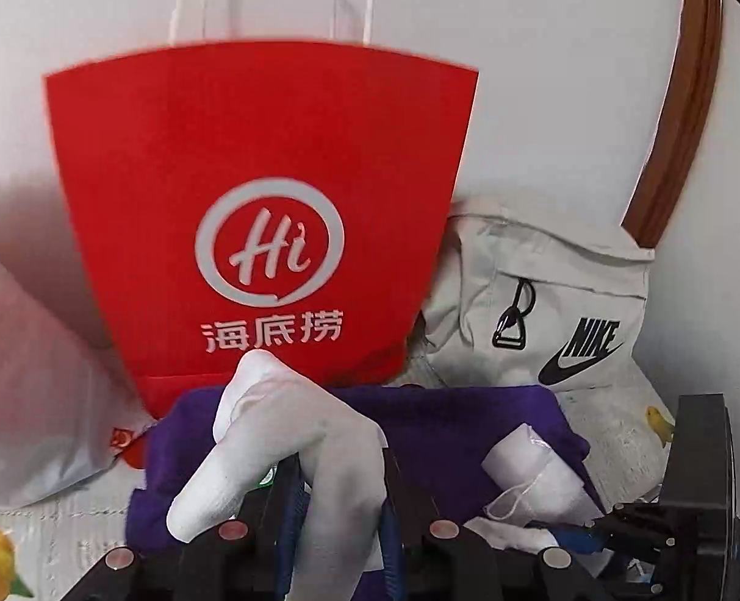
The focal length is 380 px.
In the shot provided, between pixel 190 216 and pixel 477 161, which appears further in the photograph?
pixel 477 161

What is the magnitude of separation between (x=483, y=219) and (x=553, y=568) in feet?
0.91

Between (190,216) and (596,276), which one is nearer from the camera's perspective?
(190,216)

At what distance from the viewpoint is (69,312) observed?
25.2 centimetres

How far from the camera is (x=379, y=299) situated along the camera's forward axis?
261mm

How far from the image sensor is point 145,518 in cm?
16.4

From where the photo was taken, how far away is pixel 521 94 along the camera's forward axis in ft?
1.12

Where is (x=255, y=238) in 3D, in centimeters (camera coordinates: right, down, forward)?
(-6.2, -3.6, 20.0)

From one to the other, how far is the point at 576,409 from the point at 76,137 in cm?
48.7

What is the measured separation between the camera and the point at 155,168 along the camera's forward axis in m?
0.16

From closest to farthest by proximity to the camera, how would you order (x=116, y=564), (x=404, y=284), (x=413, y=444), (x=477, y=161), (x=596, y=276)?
1. (x=116, y=564)
2. (x=404, y=284)
3. (x=413, y=444)
4. (x=596, y=276)
5. (x=477, y=161)

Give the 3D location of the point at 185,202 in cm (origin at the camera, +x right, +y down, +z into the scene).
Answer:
(-9.3, -5.4, 17.2)

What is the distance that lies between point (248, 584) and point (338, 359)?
0.755ft

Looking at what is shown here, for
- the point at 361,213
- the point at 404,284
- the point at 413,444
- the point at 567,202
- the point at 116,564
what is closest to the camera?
the point at 116,564

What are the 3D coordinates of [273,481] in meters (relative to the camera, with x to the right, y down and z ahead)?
(-0.026, 0.049, 0.092)

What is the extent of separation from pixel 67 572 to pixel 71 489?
0.07 metres

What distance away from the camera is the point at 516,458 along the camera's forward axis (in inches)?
10.36

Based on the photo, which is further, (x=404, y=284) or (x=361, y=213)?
(x=404, y=284)

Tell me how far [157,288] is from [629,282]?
18.26 inches

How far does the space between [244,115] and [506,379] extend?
11.75 inches

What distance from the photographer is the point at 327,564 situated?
0.08 metres

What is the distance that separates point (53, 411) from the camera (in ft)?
0.55

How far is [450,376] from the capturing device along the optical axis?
34.7 cm
